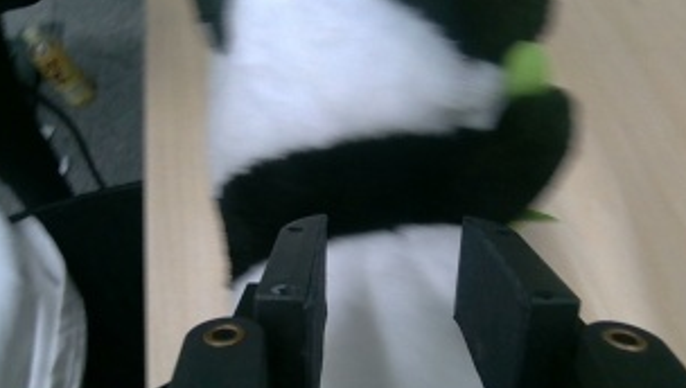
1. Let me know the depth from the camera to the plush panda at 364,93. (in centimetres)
16.2 centimeters
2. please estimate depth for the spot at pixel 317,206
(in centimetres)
16.4 centimeters
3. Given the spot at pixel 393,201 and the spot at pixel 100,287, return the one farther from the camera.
the spot at pixel 100,287
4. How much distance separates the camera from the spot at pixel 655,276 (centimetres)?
24.8 centimeters
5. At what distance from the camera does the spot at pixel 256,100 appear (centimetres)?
17.2 centimeters
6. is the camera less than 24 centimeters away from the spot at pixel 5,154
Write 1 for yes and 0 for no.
0
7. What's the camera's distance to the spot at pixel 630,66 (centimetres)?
31.9 centimeters
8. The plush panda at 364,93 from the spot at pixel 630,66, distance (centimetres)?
24.3 centimeters
